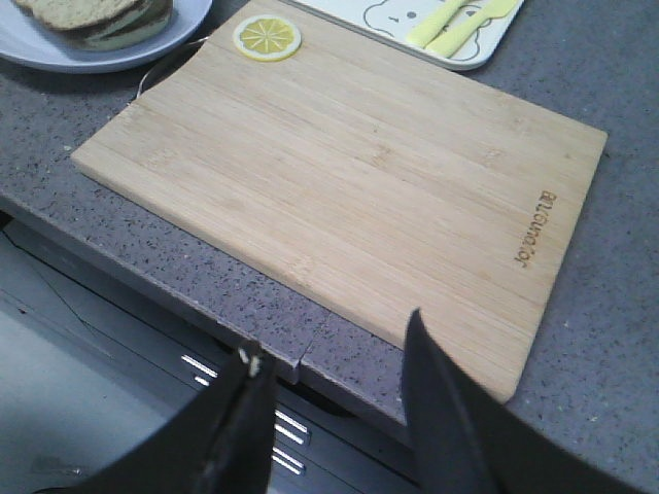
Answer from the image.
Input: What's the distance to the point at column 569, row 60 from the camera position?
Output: Estimated at 47.2cm.
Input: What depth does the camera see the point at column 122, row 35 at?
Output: Roughly 42.2cm from the viewpoint.
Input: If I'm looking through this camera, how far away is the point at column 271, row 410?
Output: Somewhere near 10.0cm.
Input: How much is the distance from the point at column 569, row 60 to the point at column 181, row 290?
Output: Approximately 40.1cm.
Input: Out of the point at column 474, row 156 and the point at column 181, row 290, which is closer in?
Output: The point at column 181, row 290 is closer.
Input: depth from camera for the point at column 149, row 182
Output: Its depth is about 35.3cm.
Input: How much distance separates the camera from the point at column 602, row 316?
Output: 33.3cm.
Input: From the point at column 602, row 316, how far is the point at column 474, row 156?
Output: I get 14.0cm.
